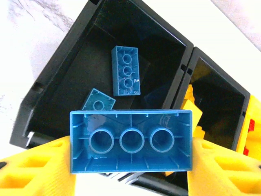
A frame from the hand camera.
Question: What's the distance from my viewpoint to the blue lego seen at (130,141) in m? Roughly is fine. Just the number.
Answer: 0.09

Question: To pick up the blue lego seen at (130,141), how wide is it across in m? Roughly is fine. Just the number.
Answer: 0.03

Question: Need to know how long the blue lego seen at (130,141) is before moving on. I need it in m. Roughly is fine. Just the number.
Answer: 0.06

